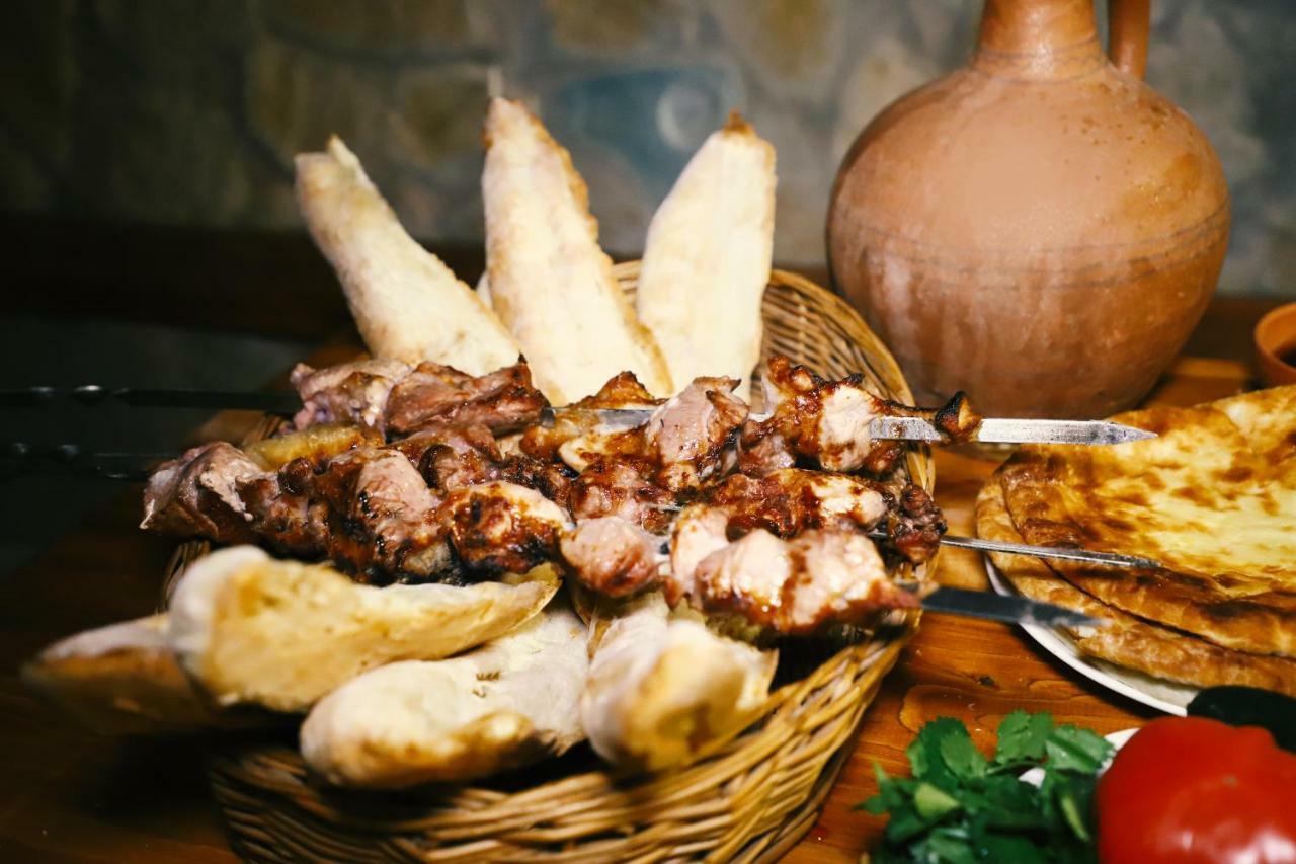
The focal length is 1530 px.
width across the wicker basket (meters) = 0.315
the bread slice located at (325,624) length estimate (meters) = 0.153
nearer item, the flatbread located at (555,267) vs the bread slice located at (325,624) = bread slice
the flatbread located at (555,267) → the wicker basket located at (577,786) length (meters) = 0.434
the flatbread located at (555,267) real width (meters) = 0.075
